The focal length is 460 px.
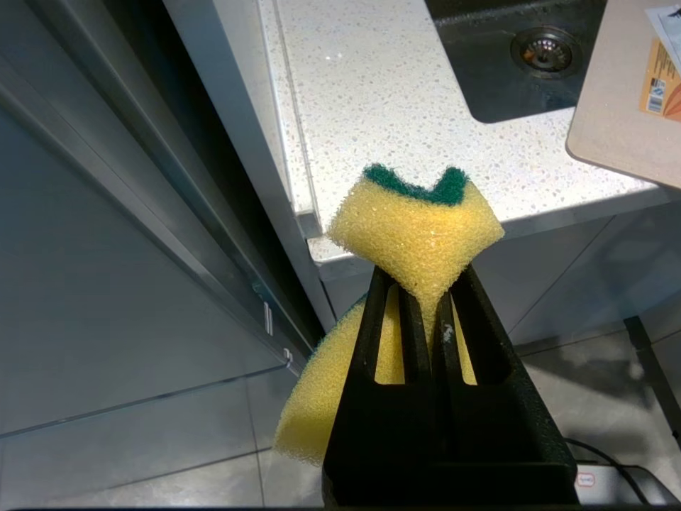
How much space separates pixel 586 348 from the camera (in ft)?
3.727

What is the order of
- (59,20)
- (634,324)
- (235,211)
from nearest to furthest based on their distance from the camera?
(59,20)
(235,211)
(634,324)

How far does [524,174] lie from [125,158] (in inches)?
11.76

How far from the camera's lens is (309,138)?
41.1 cm

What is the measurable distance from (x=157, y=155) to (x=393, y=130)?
23.4 centimetres

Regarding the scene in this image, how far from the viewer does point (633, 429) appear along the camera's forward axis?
1044 mm

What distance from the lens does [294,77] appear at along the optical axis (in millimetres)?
443

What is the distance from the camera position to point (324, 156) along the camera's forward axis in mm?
402

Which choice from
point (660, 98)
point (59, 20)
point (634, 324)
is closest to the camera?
point (59, 20)

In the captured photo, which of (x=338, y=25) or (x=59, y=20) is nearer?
(x=59, y=20)

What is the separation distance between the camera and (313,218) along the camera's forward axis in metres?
0.344

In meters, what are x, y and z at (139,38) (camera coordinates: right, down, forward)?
(-0.082, -0.089, 0.198)

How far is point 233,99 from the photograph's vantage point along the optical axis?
0.723ft

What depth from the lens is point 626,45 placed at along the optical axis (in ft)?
1.390

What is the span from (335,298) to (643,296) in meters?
0.679

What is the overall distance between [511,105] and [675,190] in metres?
0.366

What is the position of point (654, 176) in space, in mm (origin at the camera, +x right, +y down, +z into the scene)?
(264, -67, 360)

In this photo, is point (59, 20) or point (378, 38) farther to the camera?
point (378, 38)

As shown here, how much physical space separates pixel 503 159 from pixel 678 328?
82.0cm

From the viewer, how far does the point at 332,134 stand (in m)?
0.410

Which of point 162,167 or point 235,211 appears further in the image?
point 235,211

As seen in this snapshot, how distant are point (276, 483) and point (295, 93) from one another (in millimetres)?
942

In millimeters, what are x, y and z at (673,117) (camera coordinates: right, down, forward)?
(298, -124, 383)
